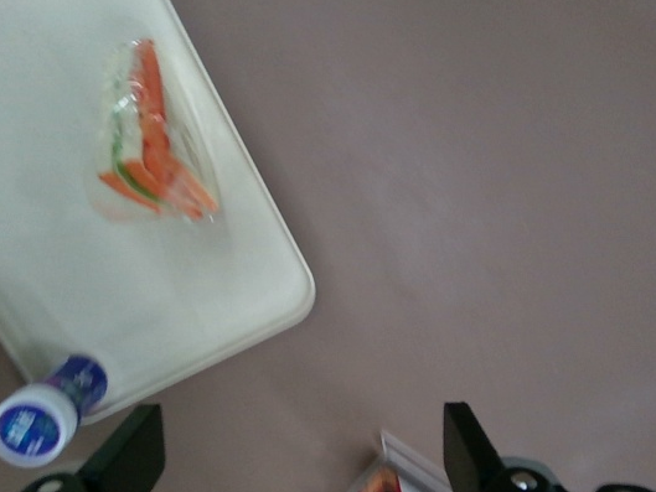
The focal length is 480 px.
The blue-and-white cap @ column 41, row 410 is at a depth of 35.1cm.
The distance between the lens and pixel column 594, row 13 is 40.1cm.
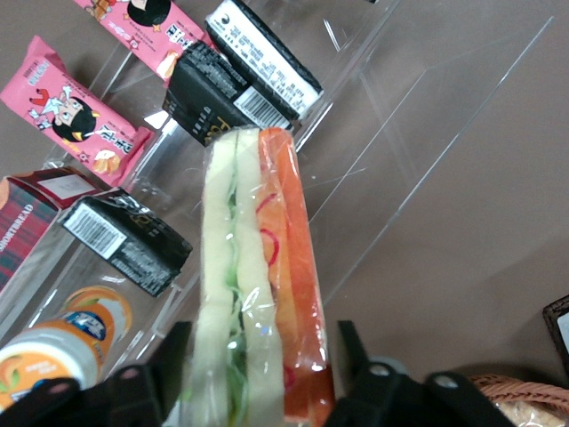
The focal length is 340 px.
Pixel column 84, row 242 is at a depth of 20.5cm.
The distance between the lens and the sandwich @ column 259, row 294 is 13.4cm.
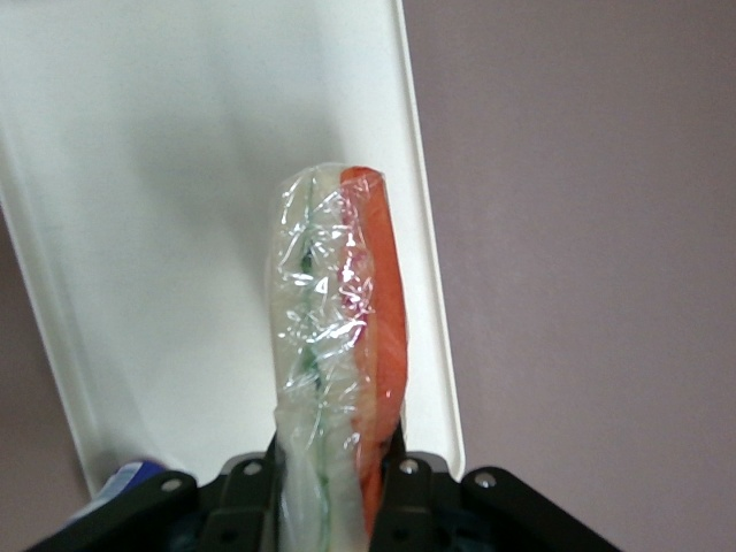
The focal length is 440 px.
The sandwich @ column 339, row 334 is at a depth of 13.4cm.
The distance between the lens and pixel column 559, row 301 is 30.0cm.
